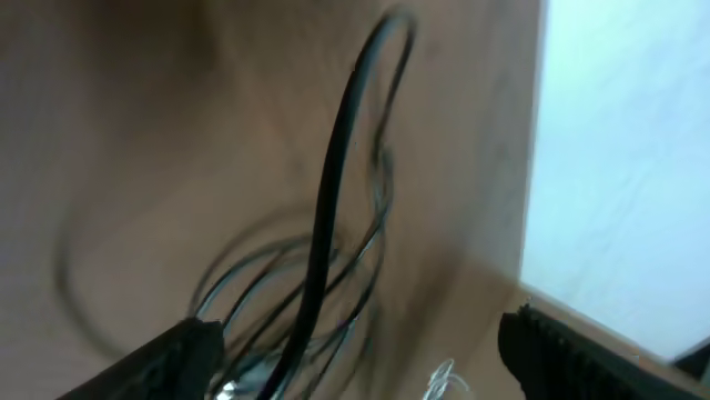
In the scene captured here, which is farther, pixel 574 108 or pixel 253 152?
pixel 574 108

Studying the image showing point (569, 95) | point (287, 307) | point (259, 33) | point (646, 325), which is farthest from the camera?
point (646, 325)

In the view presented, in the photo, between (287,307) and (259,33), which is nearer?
(259,33)

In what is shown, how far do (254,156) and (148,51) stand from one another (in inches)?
2.89

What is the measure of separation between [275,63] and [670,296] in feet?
2.71

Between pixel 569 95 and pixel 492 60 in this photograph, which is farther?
pixel 569 95

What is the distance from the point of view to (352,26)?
0.21m

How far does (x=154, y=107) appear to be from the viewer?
0.15m

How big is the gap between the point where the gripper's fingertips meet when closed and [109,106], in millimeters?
131

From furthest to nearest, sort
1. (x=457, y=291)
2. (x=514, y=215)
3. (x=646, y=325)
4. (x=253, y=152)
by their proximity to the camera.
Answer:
(x=646, y=325), (x=514, y=215), (x=457, y=291), (x=253, y=152)

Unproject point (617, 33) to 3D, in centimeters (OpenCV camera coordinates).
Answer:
(27.4, -17.6, 37.6)

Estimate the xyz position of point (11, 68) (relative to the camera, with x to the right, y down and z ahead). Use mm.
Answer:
(-115, -44, 119)

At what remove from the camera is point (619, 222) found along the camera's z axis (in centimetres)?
60.0

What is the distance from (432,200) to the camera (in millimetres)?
394

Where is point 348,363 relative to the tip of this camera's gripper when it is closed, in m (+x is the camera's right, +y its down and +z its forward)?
(-0.009, 0.154, 0.318)

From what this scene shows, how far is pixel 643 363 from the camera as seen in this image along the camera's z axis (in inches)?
33.22

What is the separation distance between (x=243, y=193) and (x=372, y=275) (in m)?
0.19

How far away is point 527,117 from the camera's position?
0.51 metres

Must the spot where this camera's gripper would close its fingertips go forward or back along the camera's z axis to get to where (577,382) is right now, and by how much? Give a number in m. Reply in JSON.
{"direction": "back", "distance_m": 0.026}

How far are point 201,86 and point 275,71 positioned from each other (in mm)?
41

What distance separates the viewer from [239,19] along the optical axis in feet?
0.54

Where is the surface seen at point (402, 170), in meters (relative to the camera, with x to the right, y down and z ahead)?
(0.040, -0.027, 0.324)

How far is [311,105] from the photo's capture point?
8.55 inches

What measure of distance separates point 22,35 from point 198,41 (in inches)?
2.28

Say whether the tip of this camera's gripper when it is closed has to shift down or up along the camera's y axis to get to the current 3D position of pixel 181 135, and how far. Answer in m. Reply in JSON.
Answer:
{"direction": "up", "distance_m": 0.065}

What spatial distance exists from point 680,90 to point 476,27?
251 millimetres

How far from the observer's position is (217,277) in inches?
8.65
